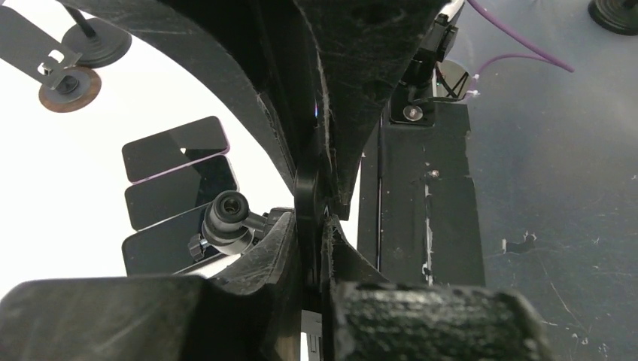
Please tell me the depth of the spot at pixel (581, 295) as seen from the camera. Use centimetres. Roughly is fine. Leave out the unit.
40
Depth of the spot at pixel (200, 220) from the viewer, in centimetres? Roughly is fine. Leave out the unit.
43
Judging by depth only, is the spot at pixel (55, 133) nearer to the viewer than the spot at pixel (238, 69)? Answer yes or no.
No.
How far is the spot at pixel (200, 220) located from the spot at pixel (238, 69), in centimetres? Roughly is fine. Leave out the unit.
39
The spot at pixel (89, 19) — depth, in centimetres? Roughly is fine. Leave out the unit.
58
